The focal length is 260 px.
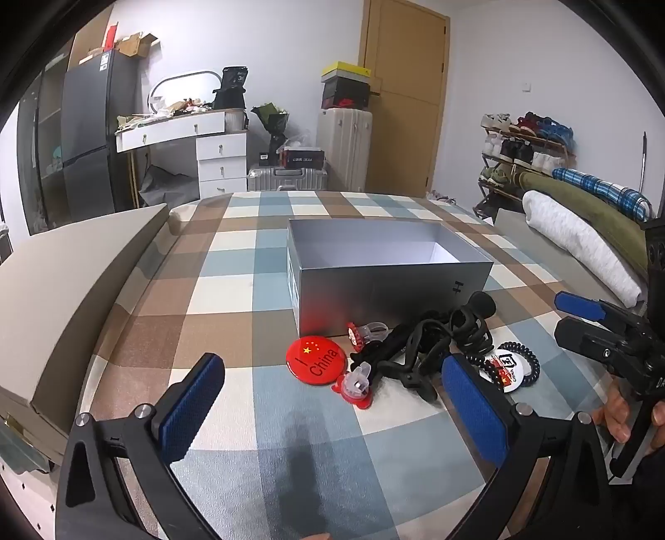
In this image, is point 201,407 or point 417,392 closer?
point 201,407

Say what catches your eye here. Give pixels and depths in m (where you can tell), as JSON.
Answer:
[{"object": "wooden door", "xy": [407, 95], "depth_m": 1.781}, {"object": "white dressing table", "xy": [197, 132], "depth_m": 1.239}, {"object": "dark refrigerator", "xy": [95, 124]}]

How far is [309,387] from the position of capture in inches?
6.45

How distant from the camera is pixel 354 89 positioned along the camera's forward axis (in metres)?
1.40

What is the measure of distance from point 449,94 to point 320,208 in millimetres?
2392

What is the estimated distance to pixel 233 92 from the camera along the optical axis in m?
1.21

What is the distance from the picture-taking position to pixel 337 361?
0.586 feet

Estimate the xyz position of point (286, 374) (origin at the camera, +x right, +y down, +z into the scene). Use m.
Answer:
(-0.033, 0.064, 0.171)

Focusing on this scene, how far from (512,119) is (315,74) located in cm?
151.5

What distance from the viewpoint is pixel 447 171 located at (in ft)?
6.81

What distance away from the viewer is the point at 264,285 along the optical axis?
10.05 inches

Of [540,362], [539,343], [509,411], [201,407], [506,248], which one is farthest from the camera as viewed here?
[506,248]

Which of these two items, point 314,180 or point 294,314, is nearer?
point 294,314

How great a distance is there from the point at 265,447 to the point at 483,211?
1929mm

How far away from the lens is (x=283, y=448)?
0.12 metres

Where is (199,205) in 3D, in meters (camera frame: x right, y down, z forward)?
(-0.266, -0.157, 0.445)

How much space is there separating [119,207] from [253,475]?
209.0 cm

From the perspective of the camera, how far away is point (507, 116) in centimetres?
109.5
